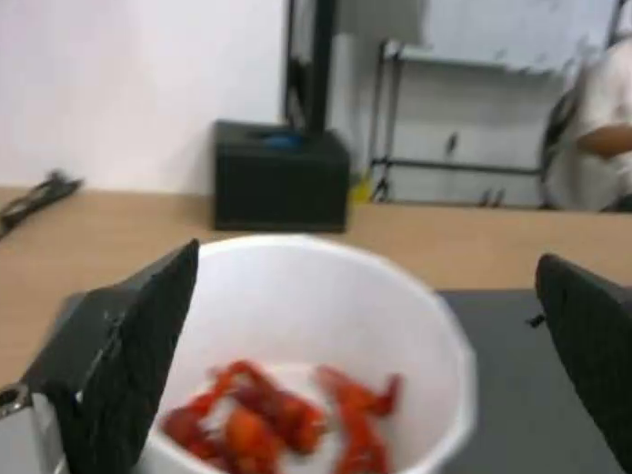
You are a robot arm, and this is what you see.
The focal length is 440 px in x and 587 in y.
Given the black box at 282,176 and the bowl at 305,303, the farther one from the lens is the black box.
The depth gap between the point at 158,447 and the farther point at 341,105 is 108.8 inches.
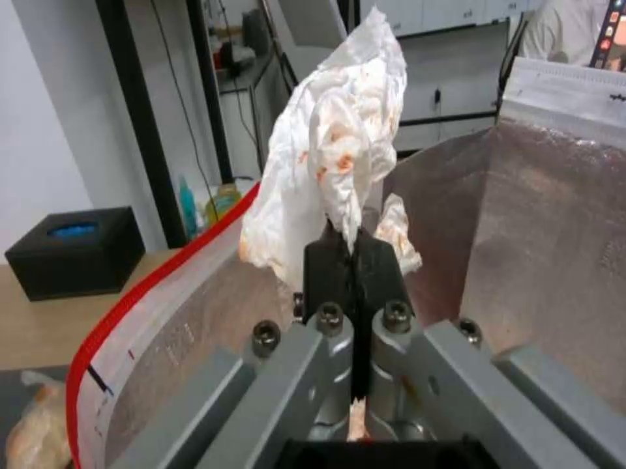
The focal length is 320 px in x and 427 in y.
Given the point at 413,56 and the crumpled white tissue at 333,144, the farther one from the lens is the point at 413,56.
The depth gap between the point at 345,221 and the farther point at 186,64 is 41.3 inches.
